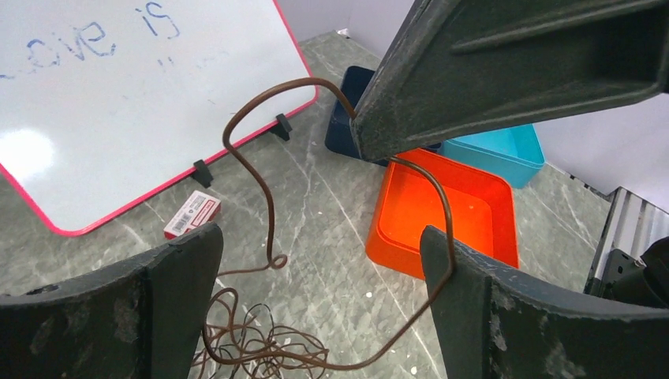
In the picture, is moving to the small red-and-white box at (200, 208) from the centre a move away from or towards the right edge?
Answer:
away from
With the camera held level facing north, which way from centre lies the small red-and-white box at (200, 208), east or west?
Answer:
west
